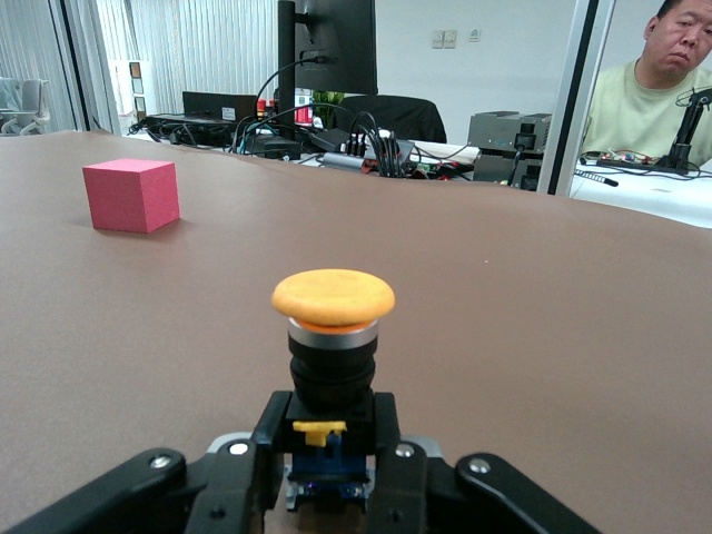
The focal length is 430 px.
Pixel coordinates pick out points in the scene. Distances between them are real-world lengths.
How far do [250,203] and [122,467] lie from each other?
1.500 feet

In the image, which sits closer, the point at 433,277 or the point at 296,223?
the point at 433,277

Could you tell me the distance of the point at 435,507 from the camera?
0.350ft

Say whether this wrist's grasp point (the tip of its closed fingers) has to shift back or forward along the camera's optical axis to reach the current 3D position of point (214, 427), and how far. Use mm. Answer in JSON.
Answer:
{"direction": "forward", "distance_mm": 21}

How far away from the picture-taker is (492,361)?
0.242 meters

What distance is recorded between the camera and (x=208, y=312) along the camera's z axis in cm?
27.8

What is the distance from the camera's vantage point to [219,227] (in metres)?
0.440

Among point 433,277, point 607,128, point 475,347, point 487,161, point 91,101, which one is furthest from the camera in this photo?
point 607,128

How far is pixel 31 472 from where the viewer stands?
0.525 feet

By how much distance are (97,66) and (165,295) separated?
111.5 centimetres

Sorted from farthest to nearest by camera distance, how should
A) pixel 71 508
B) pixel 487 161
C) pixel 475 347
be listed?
1. pixel 487 161
2. pixel 475 347
3. pixel 71 508

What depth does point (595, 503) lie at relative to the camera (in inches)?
6.29

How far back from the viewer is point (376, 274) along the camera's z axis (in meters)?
0.350

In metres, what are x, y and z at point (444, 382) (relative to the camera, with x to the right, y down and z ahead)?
(0.044, 0.057, 0.223)

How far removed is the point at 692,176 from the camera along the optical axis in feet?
3.329

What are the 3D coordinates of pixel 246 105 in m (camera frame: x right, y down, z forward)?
(-0.306, -0.451, 1.162)

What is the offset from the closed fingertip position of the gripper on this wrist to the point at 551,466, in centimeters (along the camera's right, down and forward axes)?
(8.9, 1.7, 1.1)

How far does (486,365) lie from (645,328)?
130mm

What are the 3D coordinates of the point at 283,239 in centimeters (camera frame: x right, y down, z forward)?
(-7.3, -3.1, 41.4)

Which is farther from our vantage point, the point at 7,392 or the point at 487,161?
the point at 487,161

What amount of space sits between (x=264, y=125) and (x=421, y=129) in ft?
3.749

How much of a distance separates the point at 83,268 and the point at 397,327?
247 millimetres

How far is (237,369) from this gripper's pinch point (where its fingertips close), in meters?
0.081

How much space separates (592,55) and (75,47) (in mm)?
1158

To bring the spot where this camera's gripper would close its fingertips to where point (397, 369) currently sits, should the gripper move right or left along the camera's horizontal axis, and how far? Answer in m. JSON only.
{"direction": "right", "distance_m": 0.031}

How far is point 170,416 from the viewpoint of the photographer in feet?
0.625

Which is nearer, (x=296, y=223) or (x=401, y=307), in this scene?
(x=401, y=307)
